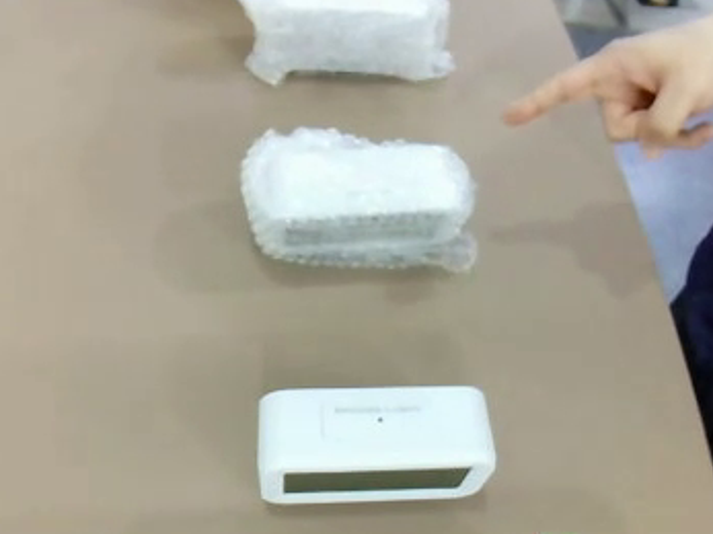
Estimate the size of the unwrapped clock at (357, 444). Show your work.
True size ~ 13.1 cm
Edge pixels: (257, 447), (491, 442)
Size in pixels = sqrt((491 - 257)**2 + (447 - 442)**2) = 234 px
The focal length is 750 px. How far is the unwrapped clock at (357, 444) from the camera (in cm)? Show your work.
Distance = focal length * true size / size in pixels = 750 * 13.1 / 234 = 42.0 cm
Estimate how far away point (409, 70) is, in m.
0.62
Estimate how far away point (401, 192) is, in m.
0.48
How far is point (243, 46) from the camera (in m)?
0.65
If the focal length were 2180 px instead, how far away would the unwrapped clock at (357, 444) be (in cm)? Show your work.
Distance = focal length * true size / size in pixels = 2180 * 13.1 / 234 = 122.0 cm
